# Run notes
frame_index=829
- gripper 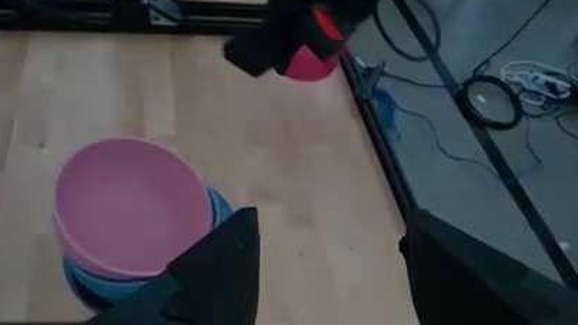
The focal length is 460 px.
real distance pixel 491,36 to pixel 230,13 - 205.7 cm.
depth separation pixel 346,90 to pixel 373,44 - 140.1 cm.
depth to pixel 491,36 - 247.8 cm.
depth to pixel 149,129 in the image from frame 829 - 66.8 cm.
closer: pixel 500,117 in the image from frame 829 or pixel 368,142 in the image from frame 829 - Pixel 368,142 in the image from frame 829.
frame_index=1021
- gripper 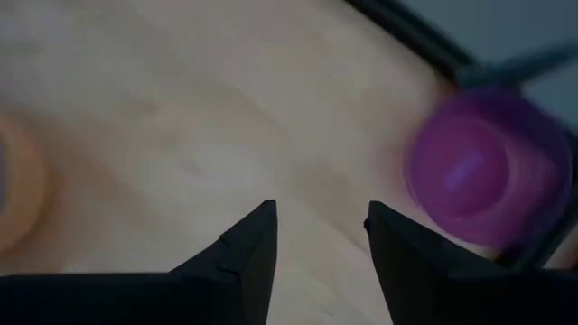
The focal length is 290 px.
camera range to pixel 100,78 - 27.9 cm.
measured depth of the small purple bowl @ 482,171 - 26.0 cm.
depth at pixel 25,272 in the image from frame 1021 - 27.1 cm.
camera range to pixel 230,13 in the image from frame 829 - 85.4 cm.
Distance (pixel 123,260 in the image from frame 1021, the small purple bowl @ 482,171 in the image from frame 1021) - 33.6 cm.
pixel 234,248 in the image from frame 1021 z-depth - 7.0 cm.
